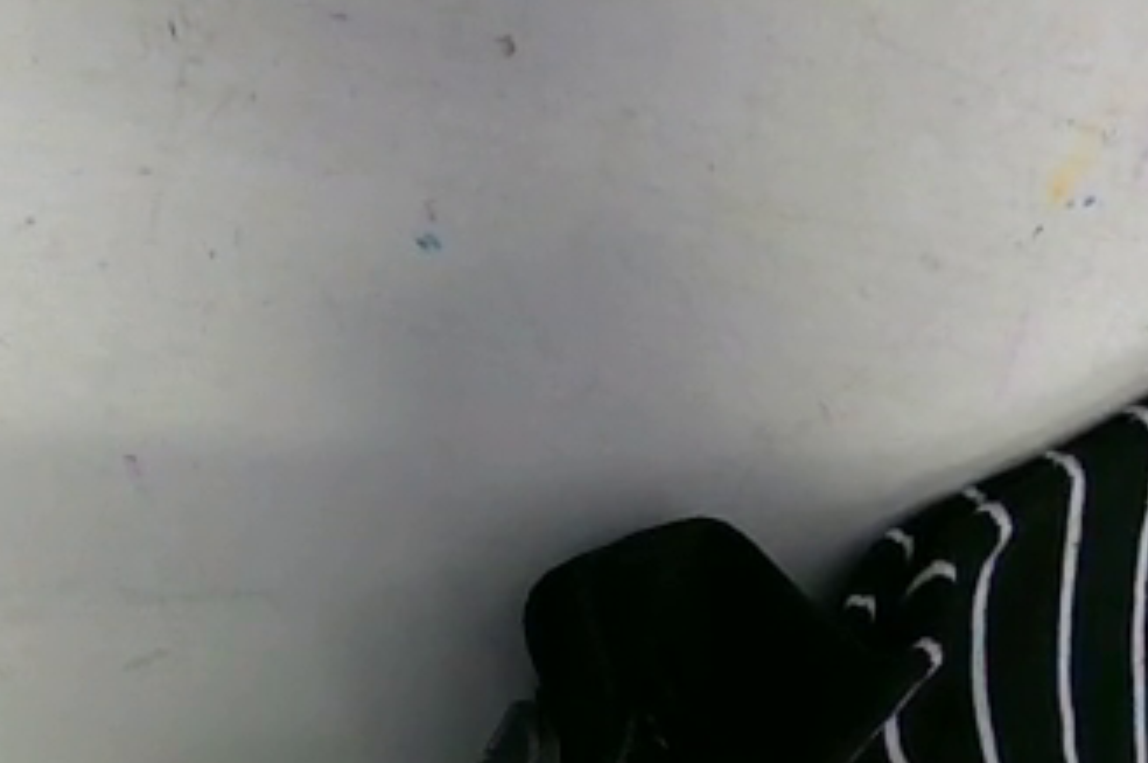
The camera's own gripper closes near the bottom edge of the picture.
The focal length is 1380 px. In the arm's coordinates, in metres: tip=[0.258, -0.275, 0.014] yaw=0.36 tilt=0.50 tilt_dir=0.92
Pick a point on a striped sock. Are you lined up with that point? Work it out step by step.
Striped sock: pixel (1139, 617)
Going straight down, the gripper lands at: (572, 701)
Error right in the picture ≈ 0.074 m
Error up in the picture ≈ -0.003 m
Picture right, in the arm's axes = (cos(yaw), sin(yaw)) = (cos(0.36), sin(0.36)) = (0.936, 0.352)
Picture up, in the arm's axes = (-sin(yaw), cos(yaw)) = (-0.352, 0.936)
Move = error right * picture right + error up * picture up = 0.074 * (0.936, 0.352) + (-0.003) * (-0.352, 0.936) = (0.070, 0.023) m
Target = tip + move = (0.258, -0.275) + (0.070, 0.023) = (0.328, -0.252) m
Distance to move = sqrt(0.070^2 + 0.023^2) = 0.074 m
Lined up (within 0.02 m)? 0.074 >= 0.02, so no
